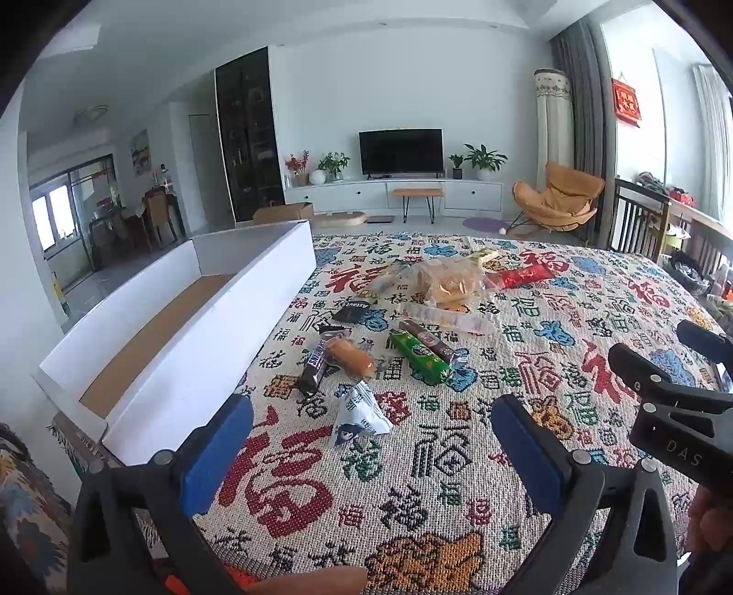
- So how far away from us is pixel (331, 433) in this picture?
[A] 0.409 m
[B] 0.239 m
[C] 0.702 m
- [B]
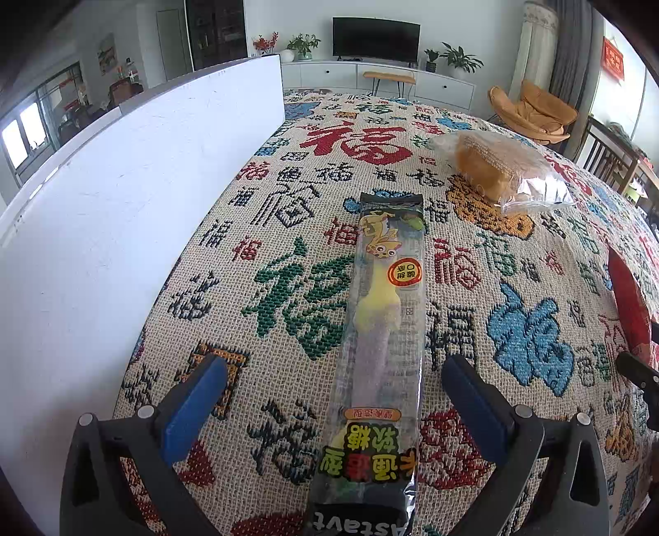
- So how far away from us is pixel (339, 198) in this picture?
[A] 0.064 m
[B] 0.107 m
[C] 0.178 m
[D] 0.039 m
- [C]
